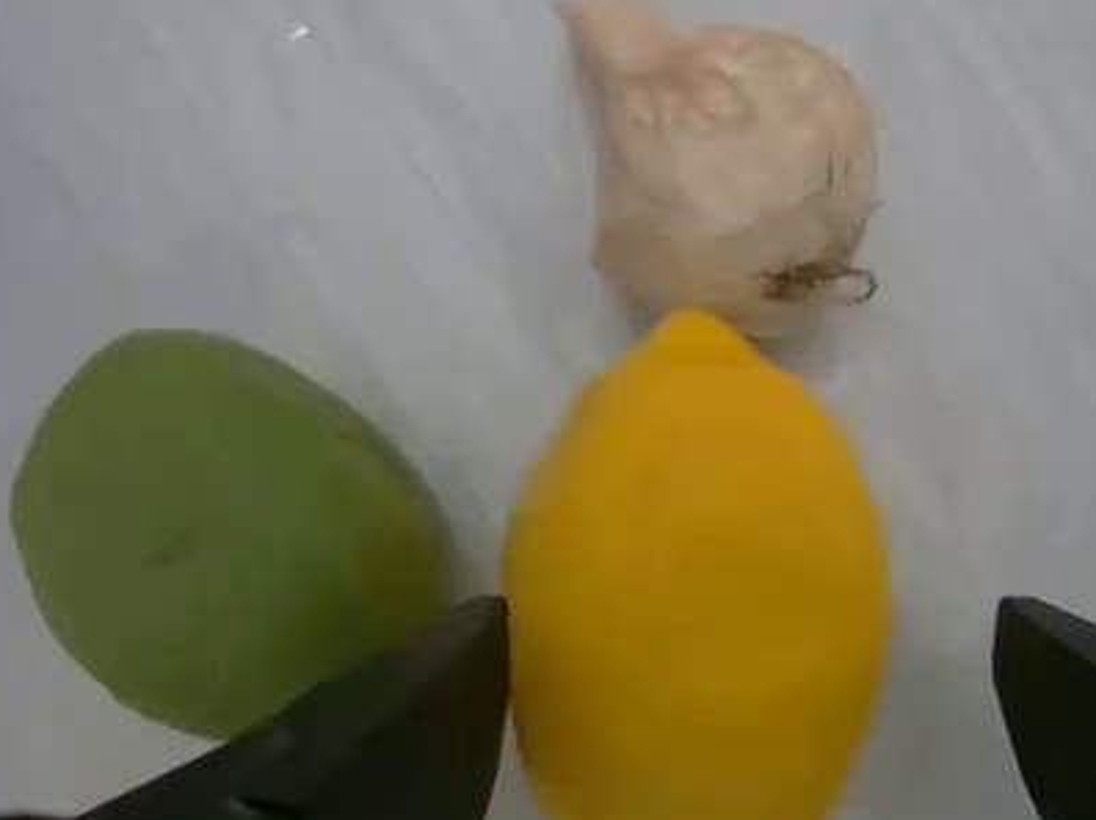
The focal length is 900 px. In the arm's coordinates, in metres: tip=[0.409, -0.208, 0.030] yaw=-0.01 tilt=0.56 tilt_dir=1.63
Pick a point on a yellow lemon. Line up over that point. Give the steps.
Yellow lemon: at (699, 625)
Spot straight below the gripper: (758, 628)
Error right in the image ≈ -0.007 m
Error up in the image ≈ 0.000 m
Image right, in the arm's axes = (cos(yaw), sin(yaw)) = (cos(-0.01), sin(-0.01)) = (1.000, -0.010)
Image up, in the arm's axes = (-sin(yaw), cos(yaw)) = (0.010, 1.000)
Move = error right · image right + error up · image up = -0.007 · (1.000, -0.010) + 0.000 · (0.010, 1.000) = (-0.007, 0.000) m
Target = tip + move = (0.409, -0.208) + (-0.007, 0.000) = (0.402, -0.208) m
Length of the move = √((-0.007)² + 0.000²) = 0.007 m
Lined up before the move (within 0.02 m)? 0.007 < 0.02, so yes
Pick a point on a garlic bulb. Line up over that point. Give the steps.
Garlic bulb: at (713, 155)
Spot straight below the gripper: (758, 628)
Error right in the image ≈ -0.006 m
Error up in the image ≈ 0.056 m
Image right, in the arm's axes = (cos(yaw), sin(yaw)) = (cos(-0.01), sin(-0.01)) = (1.000, -0.010)
Image up, in the arm's axes = (-sin(yaw), cos(yaw)) = (0.010, 1.000)
Move = error right · image right + error up · image up = -0.006 · (1.000, -0.010) + 0.056 · (0.010, 1.000) = (-0.005, 0.056) m
Target = tip + move = (0.409, -0.208) + (-0.005, 0.056) = (0.404, -0.152) m
Length of the move = √((-0.005)² + 0.056²) = 0.056 m
Lined up before the move (within 0.02 m)? 0.056 ≥ 0.02, so no
